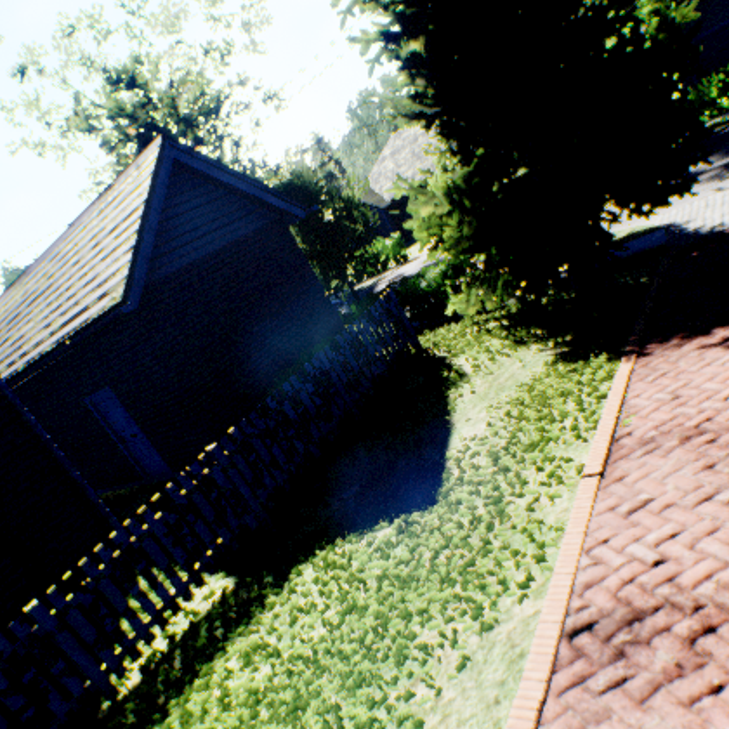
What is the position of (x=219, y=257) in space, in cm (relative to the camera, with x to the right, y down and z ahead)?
(-308, -221, 1199)

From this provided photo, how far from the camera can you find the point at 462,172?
10199mm

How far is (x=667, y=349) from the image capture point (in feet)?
24.5

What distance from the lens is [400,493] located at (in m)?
7.14

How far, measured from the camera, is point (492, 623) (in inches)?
162

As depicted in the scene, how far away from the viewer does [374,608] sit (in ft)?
16.1

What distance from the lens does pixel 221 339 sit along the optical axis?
11466 mm

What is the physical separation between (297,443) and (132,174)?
6944mm

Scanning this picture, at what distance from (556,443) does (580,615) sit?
283cm

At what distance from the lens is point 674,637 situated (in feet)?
11.0

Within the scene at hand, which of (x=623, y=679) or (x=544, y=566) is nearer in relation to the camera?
(x=623, y=679)

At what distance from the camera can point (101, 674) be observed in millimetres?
5466

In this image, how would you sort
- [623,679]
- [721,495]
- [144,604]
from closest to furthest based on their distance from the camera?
[623,679], [721,495], [144,604]

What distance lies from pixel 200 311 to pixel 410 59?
628cm

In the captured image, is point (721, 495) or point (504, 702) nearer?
point (504, 702)

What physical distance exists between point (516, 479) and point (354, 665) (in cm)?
266

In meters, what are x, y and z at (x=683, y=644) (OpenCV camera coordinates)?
(1.96, 1.73, 3.29)

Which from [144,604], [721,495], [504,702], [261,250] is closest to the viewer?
[504,702]

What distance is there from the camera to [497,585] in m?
4.59

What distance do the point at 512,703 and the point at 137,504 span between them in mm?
10251

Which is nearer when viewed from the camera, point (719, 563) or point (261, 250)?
point (719, 563)

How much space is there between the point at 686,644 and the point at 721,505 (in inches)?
53.7

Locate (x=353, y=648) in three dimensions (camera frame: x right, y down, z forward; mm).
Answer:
(-96, 2425, 4539)
